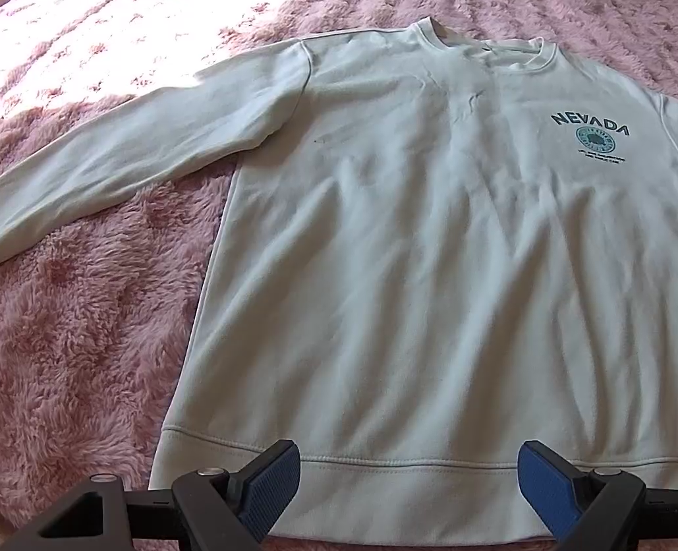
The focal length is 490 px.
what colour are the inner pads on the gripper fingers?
Dark blue
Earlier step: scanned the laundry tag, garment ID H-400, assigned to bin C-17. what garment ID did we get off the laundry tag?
H-400
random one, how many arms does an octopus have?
Eight
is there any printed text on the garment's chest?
Yes, there is
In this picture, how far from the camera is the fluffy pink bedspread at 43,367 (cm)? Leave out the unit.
29.6
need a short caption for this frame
A long-sleeved sweatshirt laid out on a fluffy surface in front of a two-fingered gripper.
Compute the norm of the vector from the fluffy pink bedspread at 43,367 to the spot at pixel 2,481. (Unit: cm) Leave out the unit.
8.5
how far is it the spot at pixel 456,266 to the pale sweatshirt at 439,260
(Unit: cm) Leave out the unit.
1.3
